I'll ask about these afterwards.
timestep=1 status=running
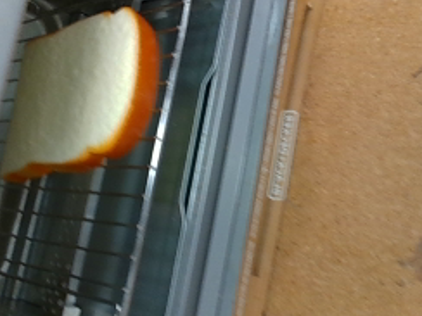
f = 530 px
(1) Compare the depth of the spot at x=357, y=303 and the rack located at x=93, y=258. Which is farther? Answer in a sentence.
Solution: My answer is the rack located at x=93, y=258.
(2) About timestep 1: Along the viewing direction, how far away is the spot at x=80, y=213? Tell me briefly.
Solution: Roughly 429 millimeters.
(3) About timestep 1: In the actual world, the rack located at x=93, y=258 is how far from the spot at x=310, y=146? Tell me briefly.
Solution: Roughly 189 millimeters.
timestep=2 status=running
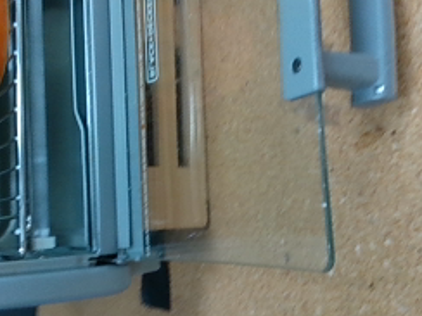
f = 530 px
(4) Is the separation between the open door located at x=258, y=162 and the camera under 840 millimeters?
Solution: Yep
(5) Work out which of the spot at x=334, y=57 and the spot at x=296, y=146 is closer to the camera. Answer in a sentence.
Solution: That would be the spot at x=334, y=57.
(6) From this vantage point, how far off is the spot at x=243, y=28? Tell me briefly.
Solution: 356 millimeters or so.
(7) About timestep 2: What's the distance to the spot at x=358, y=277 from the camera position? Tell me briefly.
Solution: About 273 millimeters from the camera.
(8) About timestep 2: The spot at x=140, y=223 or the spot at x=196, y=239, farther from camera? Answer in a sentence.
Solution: It would be the spot at x=196, y=239.
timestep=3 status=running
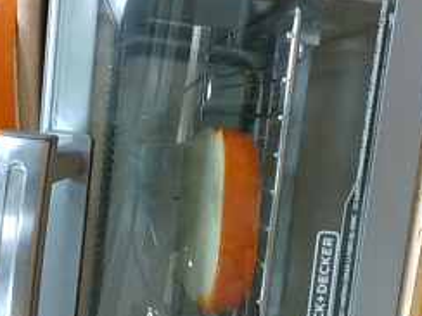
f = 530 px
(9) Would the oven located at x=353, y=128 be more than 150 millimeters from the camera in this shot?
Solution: Yep
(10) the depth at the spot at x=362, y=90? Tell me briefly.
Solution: 253 millimeters from the camera.
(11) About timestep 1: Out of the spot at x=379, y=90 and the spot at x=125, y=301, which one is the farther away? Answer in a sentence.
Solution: I'd go with the spot at x=379, y=90.
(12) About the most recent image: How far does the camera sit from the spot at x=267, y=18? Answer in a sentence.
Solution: It's roughly 253 millimeters from the lens.
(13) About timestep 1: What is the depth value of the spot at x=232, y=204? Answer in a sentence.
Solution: Its depth is about 348 millimeters.
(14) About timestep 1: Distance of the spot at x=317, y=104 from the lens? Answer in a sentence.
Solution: It's roughly 409 millimeters from the lens.
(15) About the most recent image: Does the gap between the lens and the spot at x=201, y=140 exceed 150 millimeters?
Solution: Yep
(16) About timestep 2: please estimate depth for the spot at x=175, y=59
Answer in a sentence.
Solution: It's roughly 384 millimeters from the lens.
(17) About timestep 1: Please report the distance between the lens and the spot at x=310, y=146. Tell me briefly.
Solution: Roughly 402 millimeters.
